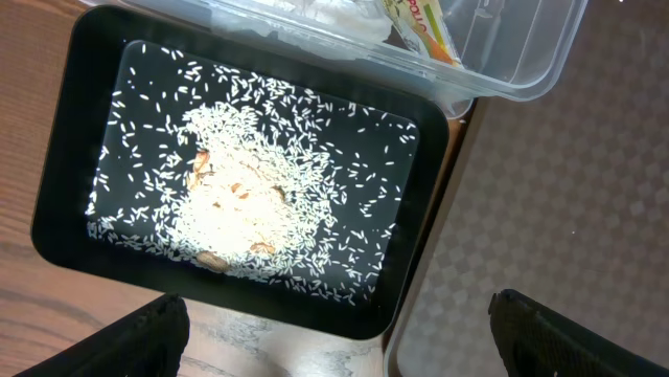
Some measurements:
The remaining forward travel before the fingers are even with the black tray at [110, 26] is 20 centimeters.
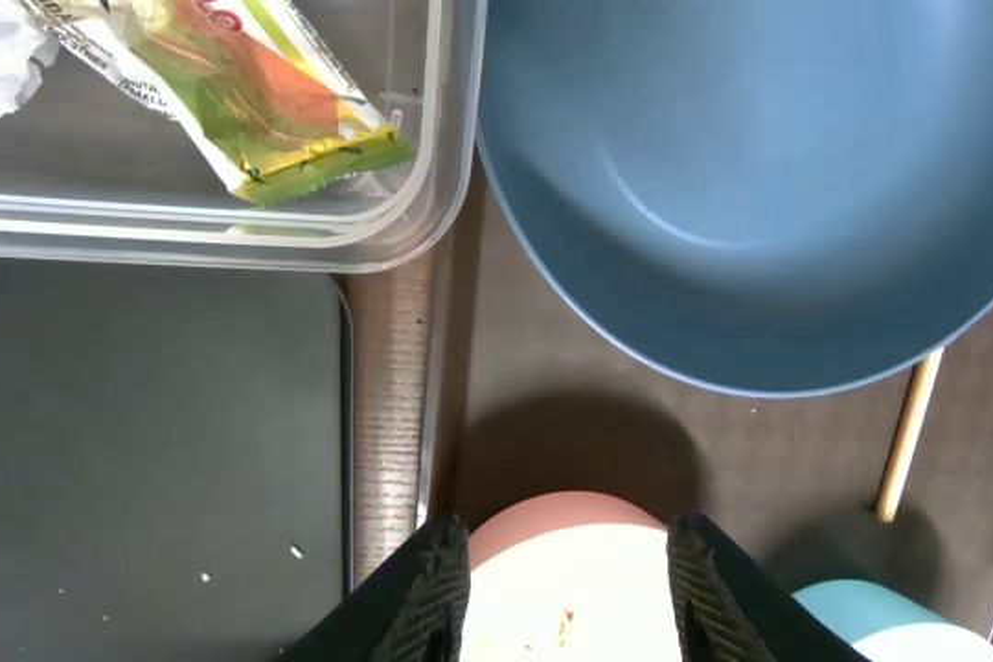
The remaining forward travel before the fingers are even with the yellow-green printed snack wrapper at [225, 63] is 10 centimeters.
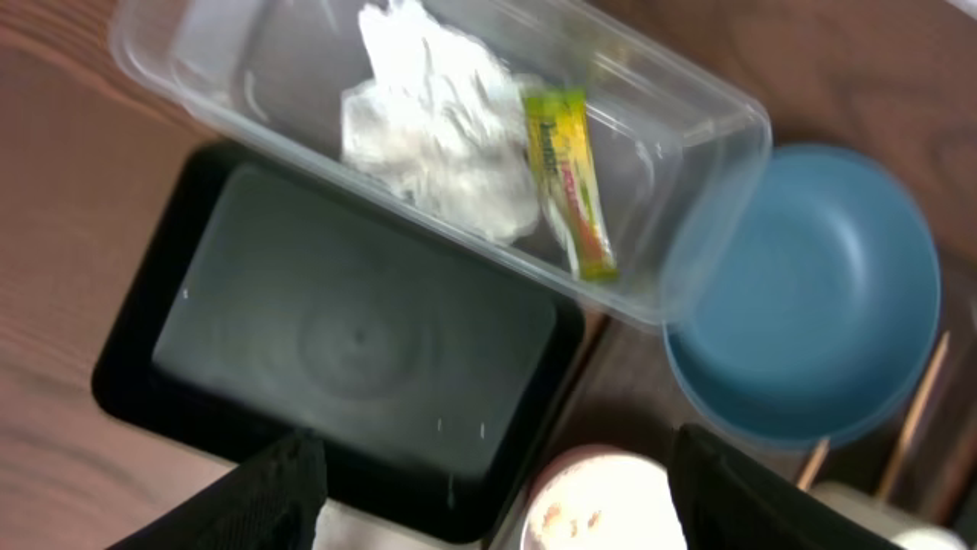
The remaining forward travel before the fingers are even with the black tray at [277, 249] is 24 centimeters.
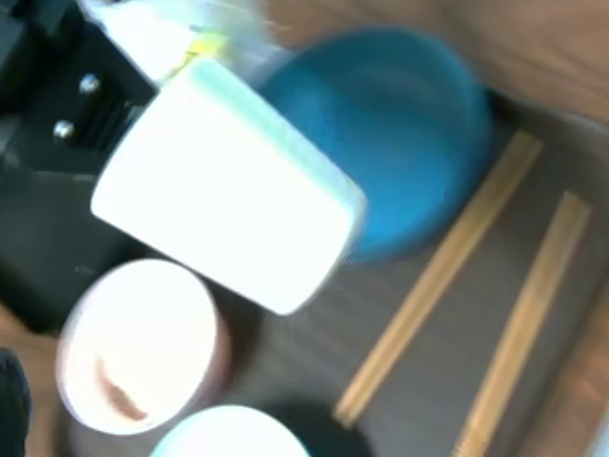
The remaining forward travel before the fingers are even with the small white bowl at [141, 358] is 28 centimeters.
